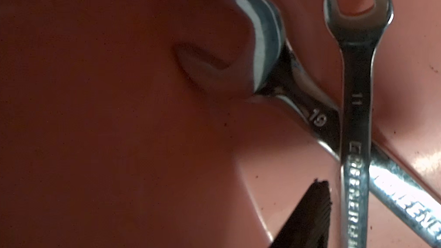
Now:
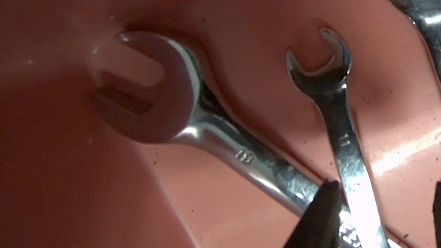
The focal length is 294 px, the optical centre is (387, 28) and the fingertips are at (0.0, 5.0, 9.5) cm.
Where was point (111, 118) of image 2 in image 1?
[193, 72]
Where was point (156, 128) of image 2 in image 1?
[233, 85]
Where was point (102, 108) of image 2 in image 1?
[184, 62]
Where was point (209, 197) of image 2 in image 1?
[273, 163]
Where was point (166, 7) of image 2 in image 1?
out of view
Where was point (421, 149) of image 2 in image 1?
out of view
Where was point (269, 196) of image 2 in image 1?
[333, 161]
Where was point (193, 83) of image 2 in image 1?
[271, 42]
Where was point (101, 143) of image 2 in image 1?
[183, 96]
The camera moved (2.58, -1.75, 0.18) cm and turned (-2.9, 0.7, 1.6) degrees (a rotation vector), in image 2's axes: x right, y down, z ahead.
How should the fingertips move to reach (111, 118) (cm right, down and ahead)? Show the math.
Same point in image 1: (193, 72)
Lens distortion: small
With the camera's turn undone = (193, 72) rotated by (2.9, -0.7, -1.6) degrees = (190, 63)
Shift in x = 190 − 111 = 79 px
Pixels from centre = 190 − 387 = -197 px
Depth = (focal length × move right − pixels from centre × move ahead) / shift = (294 × 2.58 − (-197) × 0.18) / 79 = (758.52 − (-35.46)) / 79 = 793.98 / 79 = 10.1 cm
Right of the camera ≈ -9.5 cm
Down from the camera ≈ 2.9 cm
From the fingertips = (right, down, depth) − fingertips = (-9.5, 2.9, 10.1) − (0.0, 5.0, 9.5) = (-9.5, -2.1, 0.6) cm
Between the fingers? no
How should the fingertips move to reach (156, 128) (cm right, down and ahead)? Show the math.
Same point in image 1: (233, 85)
Lens distortion: small
With the camera's turn undone = (233, 85) rotated by (2.9, -0.7, -1.6) degrees = (231, 74)
Shift in x = 231 − 156 = 75 px
Pixels from centre = 231 − 387 = -156 px
Depth = (focal length × move right − pixels from centre × move ahead) / shift = (294 × 2.58 − (-156) × 0.18) / 75 = (758.52 − (-28.08)) / 75 = 786.6 / 75 = 10.5 cm
Right of the camera ≈ -8.3 cm
Down from the camera ≈ 3.4 cm
From the fingertips = (right, down, depth) − fingertips = (-8.3, 3.4, 10.5) − (0.0, 5.0, 9.5) = (-8.3, -1.6, 1.0) cm
Between the fingers? no
